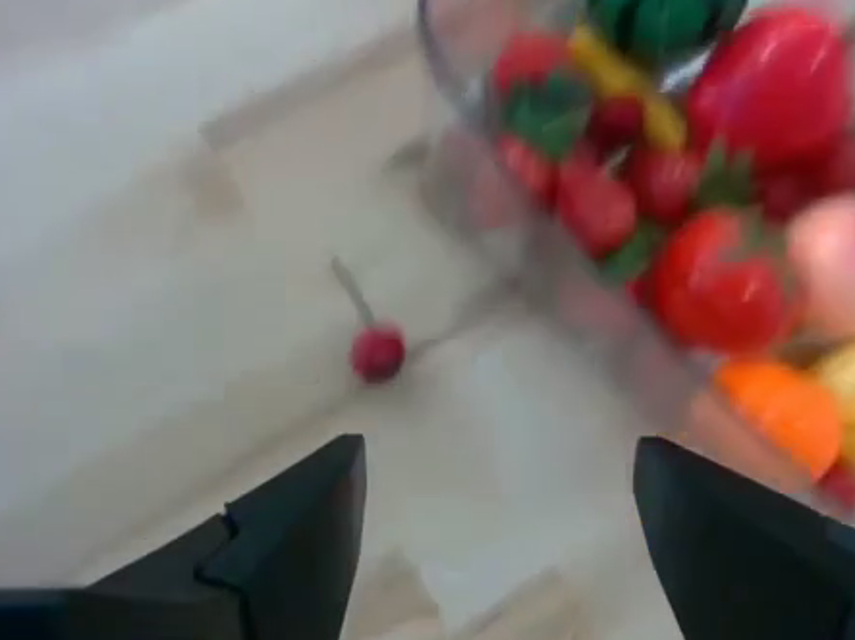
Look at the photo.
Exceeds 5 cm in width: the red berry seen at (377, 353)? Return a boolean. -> False
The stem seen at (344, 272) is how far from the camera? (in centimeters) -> 24.5 cm
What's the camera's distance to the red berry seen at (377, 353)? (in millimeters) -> 230 mm
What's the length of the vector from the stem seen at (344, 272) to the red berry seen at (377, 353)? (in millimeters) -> 38 mm
